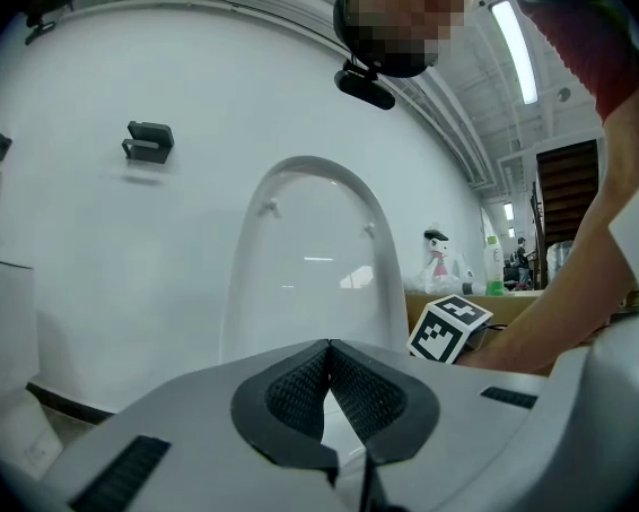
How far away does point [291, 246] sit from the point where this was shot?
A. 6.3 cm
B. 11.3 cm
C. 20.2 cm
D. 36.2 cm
D
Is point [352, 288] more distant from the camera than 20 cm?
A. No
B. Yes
B
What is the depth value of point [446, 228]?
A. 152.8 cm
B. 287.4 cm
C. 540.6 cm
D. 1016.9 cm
A
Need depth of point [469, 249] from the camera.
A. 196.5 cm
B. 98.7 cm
A
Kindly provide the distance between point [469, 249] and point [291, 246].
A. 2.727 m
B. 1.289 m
A
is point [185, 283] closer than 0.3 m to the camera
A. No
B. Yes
A
